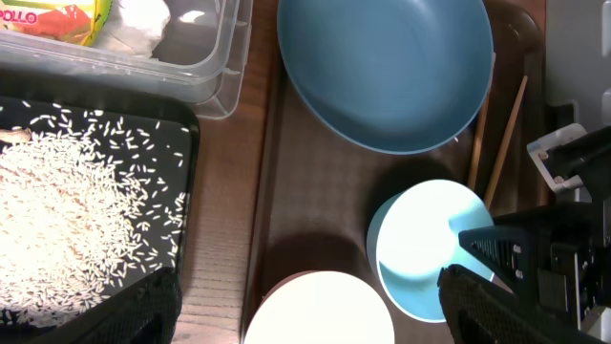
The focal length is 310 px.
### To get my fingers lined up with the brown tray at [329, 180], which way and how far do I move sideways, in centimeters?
Right: 2.1 cm

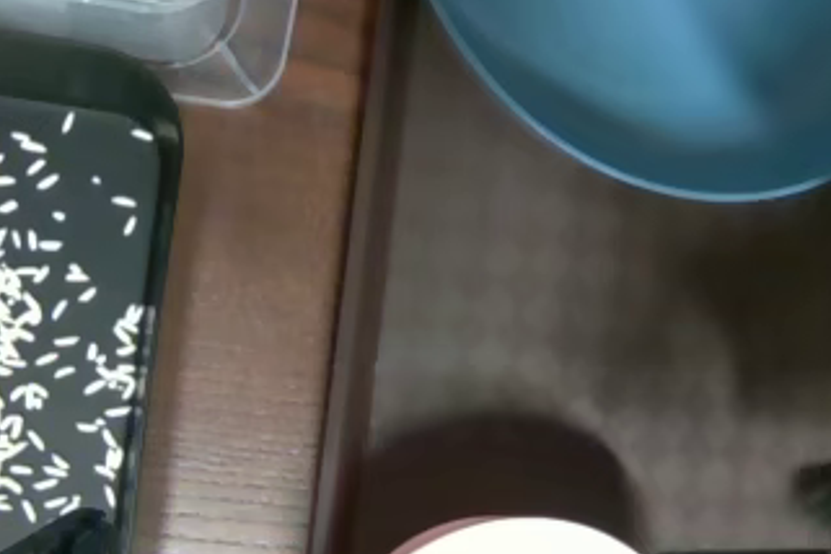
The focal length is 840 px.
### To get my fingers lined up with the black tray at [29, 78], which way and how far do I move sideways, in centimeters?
Left: 13.2 cm

